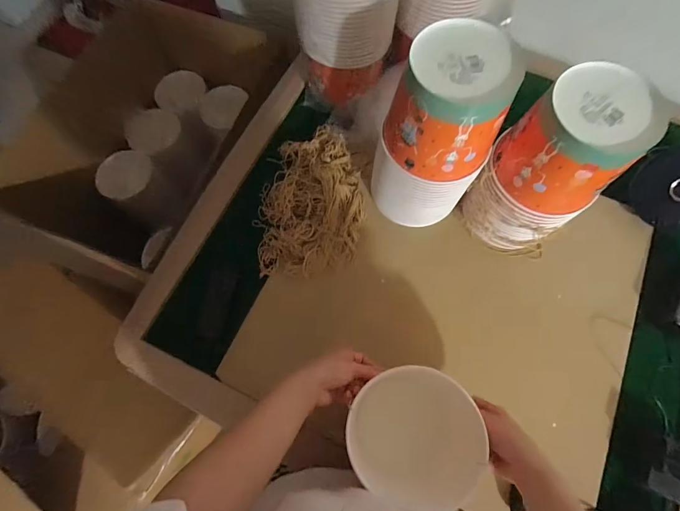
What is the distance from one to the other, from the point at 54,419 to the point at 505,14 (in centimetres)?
125.5

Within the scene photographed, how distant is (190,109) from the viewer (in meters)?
1.069

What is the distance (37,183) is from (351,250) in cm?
78.9

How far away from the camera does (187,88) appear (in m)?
1.076

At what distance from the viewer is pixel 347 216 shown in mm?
618

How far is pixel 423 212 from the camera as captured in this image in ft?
1.970

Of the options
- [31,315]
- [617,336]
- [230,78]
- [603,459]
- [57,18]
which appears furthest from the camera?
[57,18]

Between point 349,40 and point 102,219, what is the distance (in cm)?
84.8

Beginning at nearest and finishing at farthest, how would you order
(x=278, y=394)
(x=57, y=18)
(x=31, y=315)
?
(x=278, y=394)
(x=31, y=315)
(x=57, y=18)

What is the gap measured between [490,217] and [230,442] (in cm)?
49.1

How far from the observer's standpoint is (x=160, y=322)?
0.586 m

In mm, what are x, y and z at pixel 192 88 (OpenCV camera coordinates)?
(-454, -516, 1085)

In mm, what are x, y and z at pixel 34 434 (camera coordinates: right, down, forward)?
(-700, 410, 806)

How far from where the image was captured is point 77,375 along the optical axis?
0.875m

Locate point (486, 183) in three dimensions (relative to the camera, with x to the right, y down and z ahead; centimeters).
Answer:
(22.5, -11.0, 54.0)

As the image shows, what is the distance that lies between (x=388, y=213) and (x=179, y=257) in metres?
0.375

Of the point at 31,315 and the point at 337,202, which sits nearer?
the point at 337,202

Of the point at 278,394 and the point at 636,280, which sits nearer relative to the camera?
the point at 278,394

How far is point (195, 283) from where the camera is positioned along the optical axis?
2.014ft

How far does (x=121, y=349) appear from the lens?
22.27 inches

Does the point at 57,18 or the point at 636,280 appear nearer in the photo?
the point at 636,280

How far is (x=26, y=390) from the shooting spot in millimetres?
789

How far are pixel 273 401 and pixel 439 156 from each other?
359 mm
